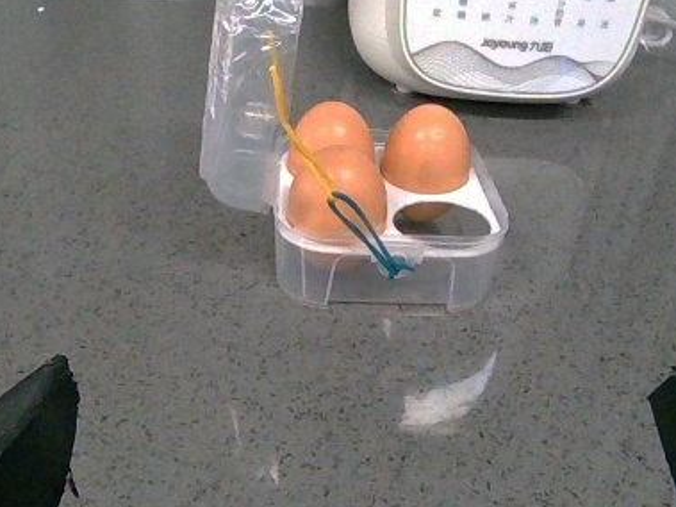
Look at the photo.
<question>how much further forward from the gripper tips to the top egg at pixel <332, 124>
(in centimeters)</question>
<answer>Still 23.1 cm.</answer>
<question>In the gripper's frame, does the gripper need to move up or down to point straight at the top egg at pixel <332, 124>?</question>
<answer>Move the gripper down.</answer>
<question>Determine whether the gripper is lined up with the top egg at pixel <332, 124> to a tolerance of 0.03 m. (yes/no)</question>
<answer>No.</answer>
